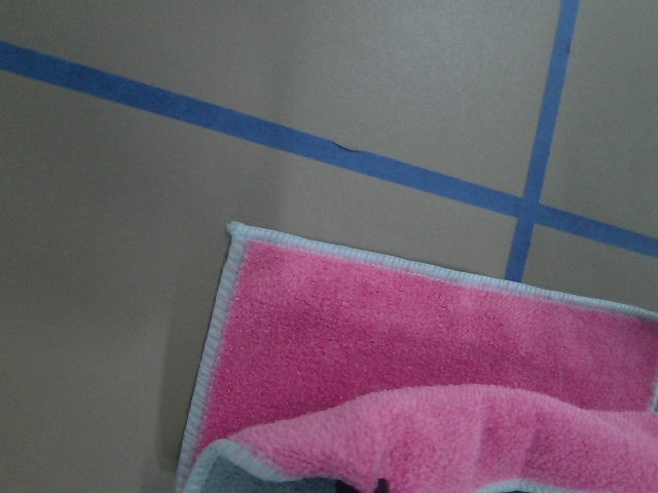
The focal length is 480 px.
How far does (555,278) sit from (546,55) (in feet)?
0.36

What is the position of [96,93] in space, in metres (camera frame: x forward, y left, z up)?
(0.182, 0.089, 0.059)

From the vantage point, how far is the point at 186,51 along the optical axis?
0.19 metres

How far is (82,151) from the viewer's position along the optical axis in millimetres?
182

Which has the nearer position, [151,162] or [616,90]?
[151,162]

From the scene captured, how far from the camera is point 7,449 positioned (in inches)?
7.13

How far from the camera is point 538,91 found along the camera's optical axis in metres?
0.23

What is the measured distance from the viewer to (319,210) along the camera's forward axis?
20.7cm

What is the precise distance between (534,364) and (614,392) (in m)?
0.05

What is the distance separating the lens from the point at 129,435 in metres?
0.19

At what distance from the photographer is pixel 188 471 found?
0.20m

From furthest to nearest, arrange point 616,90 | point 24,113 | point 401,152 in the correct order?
point 616,90 > point 401,152 > point 24,113

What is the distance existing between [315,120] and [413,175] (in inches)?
2.02

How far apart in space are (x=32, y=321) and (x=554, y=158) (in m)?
0.24

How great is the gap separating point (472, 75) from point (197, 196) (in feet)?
0.45

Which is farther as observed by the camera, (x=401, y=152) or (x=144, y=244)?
(x=401, y=152)

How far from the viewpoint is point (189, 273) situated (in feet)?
0.64

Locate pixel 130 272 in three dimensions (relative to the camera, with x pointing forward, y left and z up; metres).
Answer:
(0.189, 0.079, -0.010)

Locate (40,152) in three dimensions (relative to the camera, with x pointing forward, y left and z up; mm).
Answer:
(178, 108, 36)

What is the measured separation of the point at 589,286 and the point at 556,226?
38mm

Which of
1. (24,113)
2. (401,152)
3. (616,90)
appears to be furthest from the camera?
(616,90)

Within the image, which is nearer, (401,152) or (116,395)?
(116,395)

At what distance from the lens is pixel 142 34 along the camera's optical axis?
185 mm
